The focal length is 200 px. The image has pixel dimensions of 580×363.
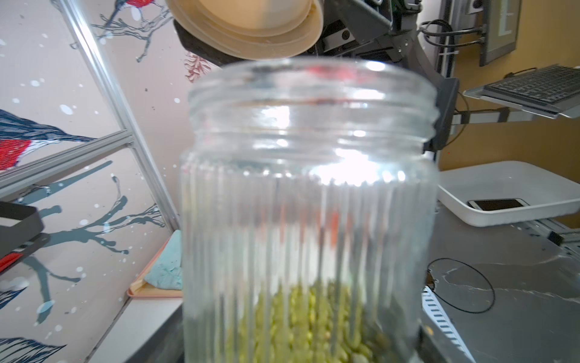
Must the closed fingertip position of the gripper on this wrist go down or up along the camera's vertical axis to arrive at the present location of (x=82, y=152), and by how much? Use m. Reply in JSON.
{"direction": "up", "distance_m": 0.114}

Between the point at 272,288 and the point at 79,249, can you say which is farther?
the point at 79,249

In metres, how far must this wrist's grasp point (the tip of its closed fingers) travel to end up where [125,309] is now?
0.756

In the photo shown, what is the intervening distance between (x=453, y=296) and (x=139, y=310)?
2.649ft

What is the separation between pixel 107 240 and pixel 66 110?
1.175ft

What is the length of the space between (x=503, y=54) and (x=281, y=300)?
2.812 ft

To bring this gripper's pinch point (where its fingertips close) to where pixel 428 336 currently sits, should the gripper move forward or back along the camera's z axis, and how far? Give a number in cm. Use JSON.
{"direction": "back", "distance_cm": 3.1}

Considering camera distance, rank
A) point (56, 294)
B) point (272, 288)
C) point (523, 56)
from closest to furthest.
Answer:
point (272, 288)
point (56, 294)
point (523, 56)

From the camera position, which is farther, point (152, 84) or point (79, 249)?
point (152, 84)

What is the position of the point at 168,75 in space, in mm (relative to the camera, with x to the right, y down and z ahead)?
(-382, -302, 647)

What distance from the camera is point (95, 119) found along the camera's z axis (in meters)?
0.619

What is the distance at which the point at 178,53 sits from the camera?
0.621 meters

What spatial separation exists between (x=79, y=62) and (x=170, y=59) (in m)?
0.249

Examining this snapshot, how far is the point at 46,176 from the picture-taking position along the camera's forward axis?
17.89 inches

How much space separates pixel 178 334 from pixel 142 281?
76.4cm

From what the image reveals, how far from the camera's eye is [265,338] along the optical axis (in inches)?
2.39

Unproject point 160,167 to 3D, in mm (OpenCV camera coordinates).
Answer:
(-491, -34, 781)

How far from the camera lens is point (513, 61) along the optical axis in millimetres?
588

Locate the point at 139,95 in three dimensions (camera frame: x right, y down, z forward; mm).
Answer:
(-493, -254, 673)

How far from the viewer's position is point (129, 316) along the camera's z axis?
573 millimetres

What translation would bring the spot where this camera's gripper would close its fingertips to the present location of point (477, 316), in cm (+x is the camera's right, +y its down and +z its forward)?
(36.8, 20.4, 30.1)

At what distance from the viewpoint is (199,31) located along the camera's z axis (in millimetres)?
123

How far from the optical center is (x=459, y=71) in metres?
0.614

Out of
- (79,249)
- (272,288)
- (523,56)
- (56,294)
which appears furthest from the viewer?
(523,56)

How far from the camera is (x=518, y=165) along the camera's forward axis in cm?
65.4

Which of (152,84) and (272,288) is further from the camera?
(152,84)

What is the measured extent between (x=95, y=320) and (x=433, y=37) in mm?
1220
